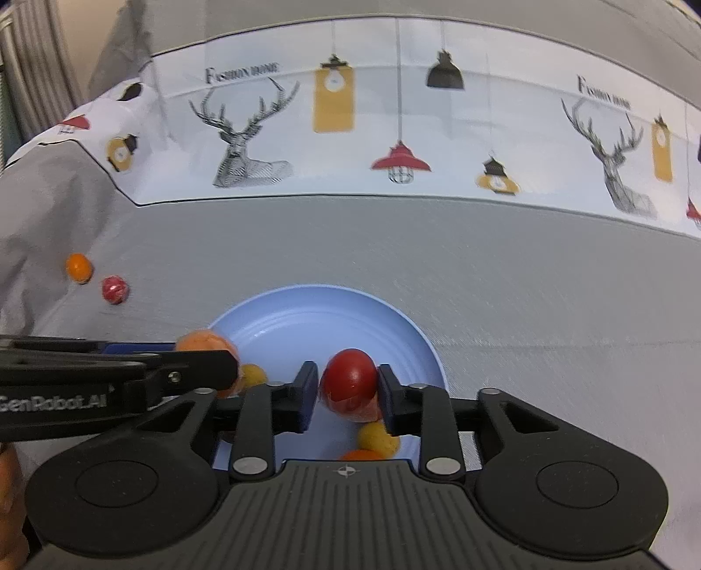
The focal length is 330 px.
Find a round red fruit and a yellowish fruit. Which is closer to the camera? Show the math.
Round red fruit: pixel (349, 380), depth ≈ 13.1 cm
Yellowish fruit: pixel (373, 438), depth ≈ 19.1 cm
Depths: 13.1 < 19.1
Closer to the camera: round red fruit
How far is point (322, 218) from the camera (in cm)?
37.5
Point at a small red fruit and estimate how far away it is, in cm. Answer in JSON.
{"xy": [115, 290], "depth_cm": 29.3}
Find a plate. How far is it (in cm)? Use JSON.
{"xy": [278, 329], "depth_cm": 27.0}
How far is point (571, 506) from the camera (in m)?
0.038
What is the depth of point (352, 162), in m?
0.435
